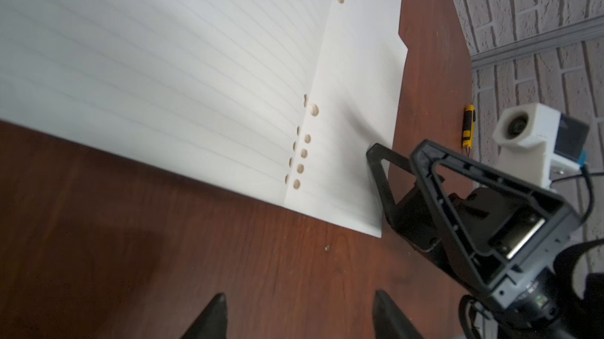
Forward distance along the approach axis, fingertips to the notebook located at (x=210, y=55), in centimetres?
6.9
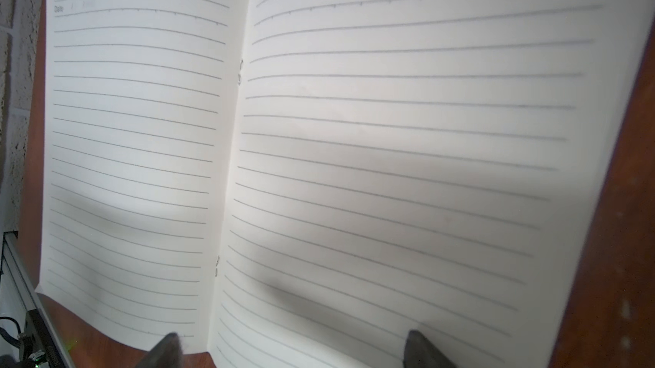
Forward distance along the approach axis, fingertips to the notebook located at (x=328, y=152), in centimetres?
4.5
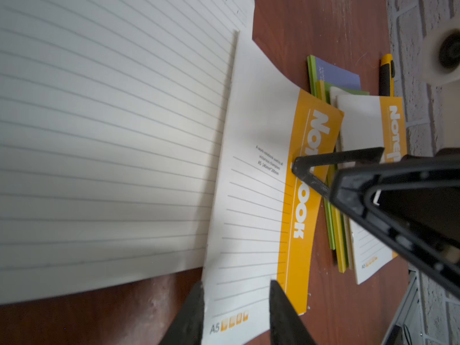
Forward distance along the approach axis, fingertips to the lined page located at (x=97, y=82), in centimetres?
3.7
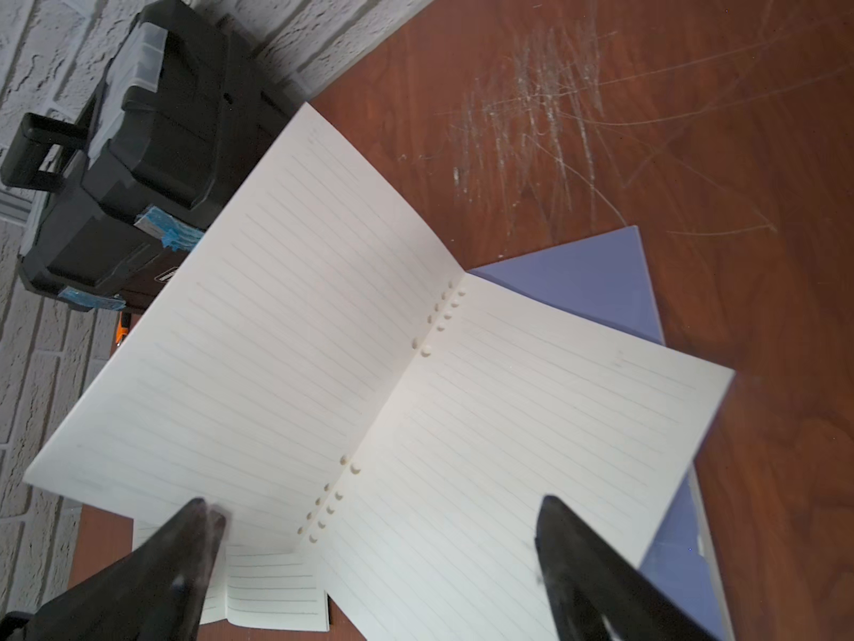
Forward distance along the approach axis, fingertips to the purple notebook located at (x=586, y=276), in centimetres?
14.6
